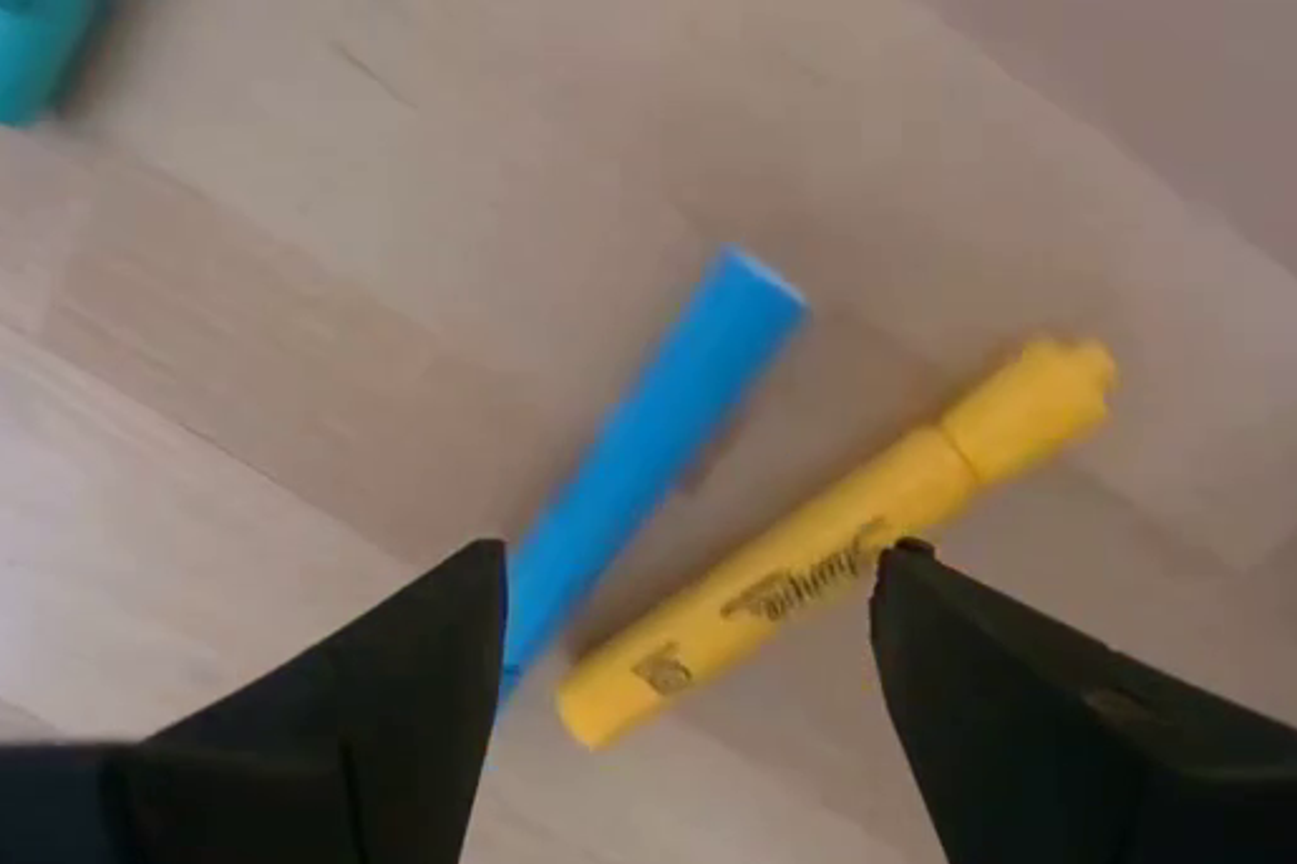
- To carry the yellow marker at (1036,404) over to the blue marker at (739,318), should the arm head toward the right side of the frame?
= no
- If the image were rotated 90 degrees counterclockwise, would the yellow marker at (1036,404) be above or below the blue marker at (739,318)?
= above
